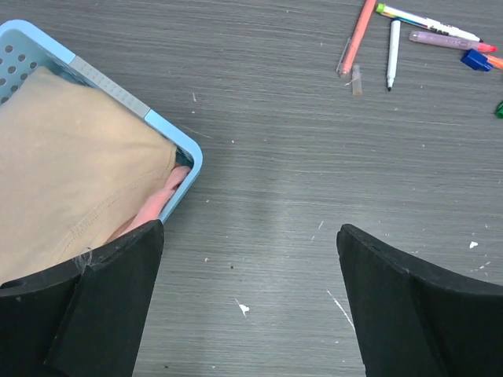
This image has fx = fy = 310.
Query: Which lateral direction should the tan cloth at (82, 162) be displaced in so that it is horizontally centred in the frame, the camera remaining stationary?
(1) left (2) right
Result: 2
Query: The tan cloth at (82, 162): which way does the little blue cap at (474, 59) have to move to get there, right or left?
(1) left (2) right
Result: 1
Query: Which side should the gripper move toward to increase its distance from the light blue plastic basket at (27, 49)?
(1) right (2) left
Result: 1
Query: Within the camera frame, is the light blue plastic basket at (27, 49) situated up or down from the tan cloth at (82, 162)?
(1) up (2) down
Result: 1
